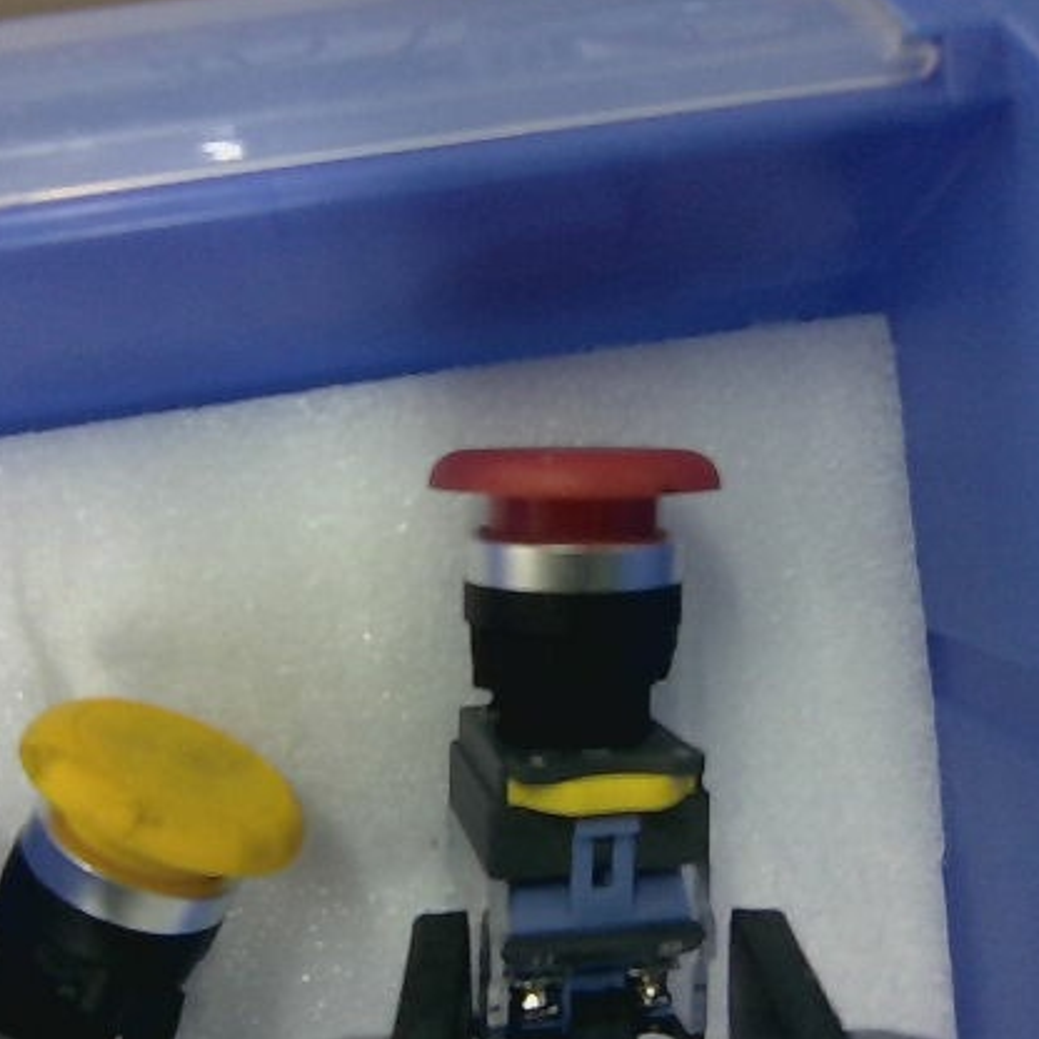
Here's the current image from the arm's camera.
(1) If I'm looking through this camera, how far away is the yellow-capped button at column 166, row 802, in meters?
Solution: It's roughly 0.148 m from the lens.
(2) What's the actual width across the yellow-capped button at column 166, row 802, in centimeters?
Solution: That'd be about 3.8 cm.
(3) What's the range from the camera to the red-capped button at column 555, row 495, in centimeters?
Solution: Estimated at 13.8 cm.
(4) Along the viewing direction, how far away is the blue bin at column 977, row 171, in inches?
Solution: Somewhere near 5.8 in.
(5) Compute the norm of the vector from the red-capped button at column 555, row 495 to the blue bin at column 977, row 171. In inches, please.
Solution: roughly 2.7 in
